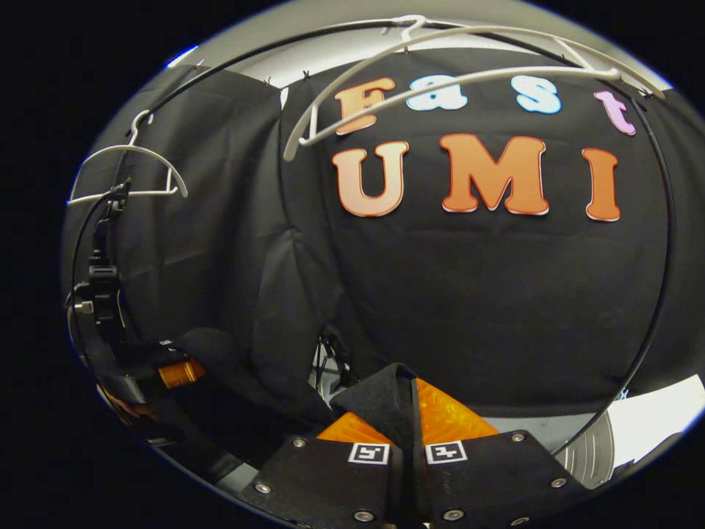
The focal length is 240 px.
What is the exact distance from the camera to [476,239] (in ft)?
2.35

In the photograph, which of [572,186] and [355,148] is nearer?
[572,186]

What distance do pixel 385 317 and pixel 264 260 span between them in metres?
0.61

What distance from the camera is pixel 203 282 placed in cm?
95.6

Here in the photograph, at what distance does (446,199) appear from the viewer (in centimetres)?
73.9

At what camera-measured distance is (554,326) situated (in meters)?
0.60

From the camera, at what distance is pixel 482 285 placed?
0.73 m

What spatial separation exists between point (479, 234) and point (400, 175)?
382 millimetres

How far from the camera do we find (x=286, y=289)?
1.05 metres

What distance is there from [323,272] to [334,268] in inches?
2.27

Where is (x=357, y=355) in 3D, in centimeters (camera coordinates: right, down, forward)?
(0.8, 53.0, 113.6)

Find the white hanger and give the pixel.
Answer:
(473, 62)

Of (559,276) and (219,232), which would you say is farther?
(219,232)

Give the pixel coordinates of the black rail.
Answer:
(670, 242)

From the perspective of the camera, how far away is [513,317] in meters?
0.69

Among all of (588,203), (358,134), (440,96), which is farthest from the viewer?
(358,134)

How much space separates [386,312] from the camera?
3.206 ft

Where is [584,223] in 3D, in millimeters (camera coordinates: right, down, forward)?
(760, -169, 481)

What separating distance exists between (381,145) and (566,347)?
3.936 feet
